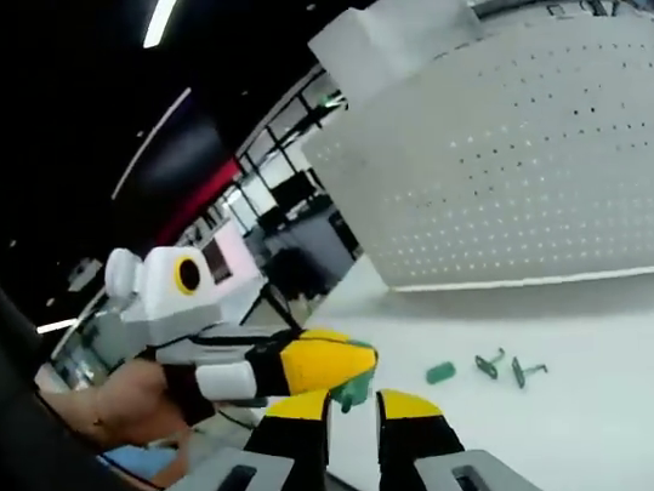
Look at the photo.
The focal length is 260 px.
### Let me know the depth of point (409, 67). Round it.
84 in

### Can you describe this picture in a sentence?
A tilted wide-angle view shows a hand holding a white gripper device with yellow tips beside a white table, with small items on the table, a perforated board behind it and an office-like room in the background.

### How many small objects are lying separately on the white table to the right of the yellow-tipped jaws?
Three

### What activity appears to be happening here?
Picking up or handling small objects with grippers

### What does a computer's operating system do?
It manages the computer's hardware and lets other programs run on it.

